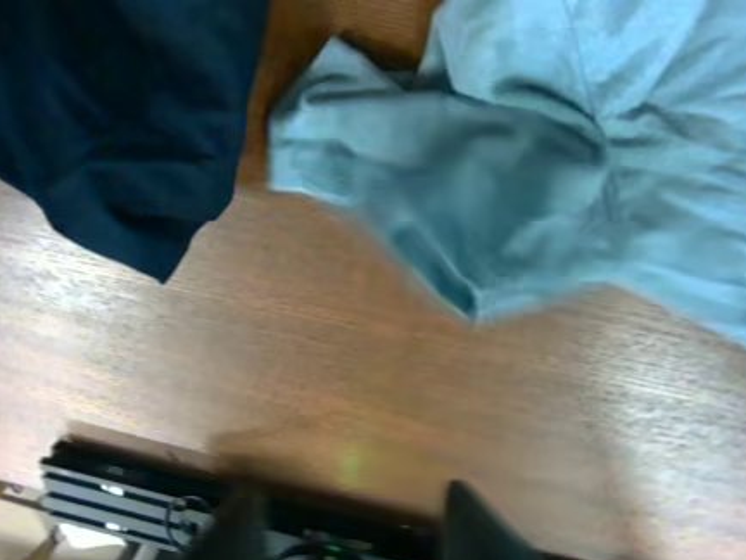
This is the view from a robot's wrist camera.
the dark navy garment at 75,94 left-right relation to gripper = left
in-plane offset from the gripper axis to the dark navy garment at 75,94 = left by 10 cm / up by 5 cm
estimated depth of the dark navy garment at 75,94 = 20 cm
